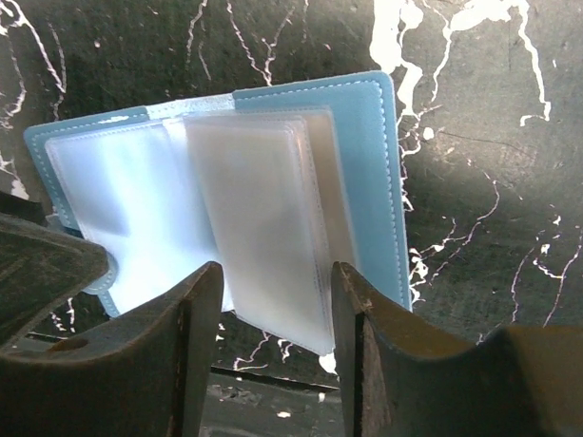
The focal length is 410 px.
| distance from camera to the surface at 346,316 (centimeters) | 11.3 |
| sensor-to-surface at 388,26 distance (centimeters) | 14.8 |
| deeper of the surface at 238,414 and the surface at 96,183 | surface at 238,414 |
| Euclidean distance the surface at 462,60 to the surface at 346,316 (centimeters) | 10.3 |
